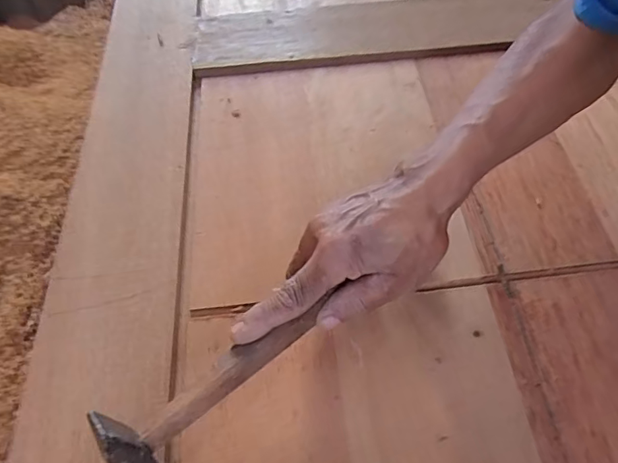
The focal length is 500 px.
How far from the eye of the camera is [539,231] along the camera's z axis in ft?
1.41

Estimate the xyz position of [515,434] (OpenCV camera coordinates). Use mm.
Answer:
(144, 141, 346)

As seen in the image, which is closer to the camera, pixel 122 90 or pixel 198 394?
pixel 198 394

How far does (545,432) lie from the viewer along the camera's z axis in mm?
346

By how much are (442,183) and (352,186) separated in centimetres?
14.5

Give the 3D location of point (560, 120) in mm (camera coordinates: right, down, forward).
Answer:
(201, -90, 387)

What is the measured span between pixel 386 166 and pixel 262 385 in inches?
9.30

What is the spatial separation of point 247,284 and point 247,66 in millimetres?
275

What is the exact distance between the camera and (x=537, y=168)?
469mm

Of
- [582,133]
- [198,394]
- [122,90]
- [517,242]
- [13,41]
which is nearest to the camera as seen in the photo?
[198,394]

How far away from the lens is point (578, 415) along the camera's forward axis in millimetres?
349

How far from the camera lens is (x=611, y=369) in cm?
36.3

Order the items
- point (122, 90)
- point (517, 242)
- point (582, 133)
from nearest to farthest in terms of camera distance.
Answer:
point (517, 242)
point (582, 133)
point (122, 90)

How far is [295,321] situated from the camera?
33.9 centimetres

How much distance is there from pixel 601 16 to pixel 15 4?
898mm

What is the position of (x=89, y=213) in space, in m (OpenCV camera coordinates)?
(-0.194, -0.017, 0.452)

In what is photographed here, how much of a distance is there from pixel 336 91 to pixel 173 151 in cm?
18.7

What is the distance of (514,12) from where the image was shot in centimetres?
60.6

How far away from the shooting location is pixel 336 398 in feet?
1.20

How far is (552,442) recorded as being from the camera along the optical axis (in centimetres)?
34.2

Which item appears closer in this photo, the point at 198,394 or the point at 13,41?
the point at 198,394

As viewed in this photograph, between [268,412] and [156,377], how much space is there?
87 millimetres

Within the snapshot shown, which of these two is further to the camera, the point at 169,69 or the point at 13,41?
the point at 13,41
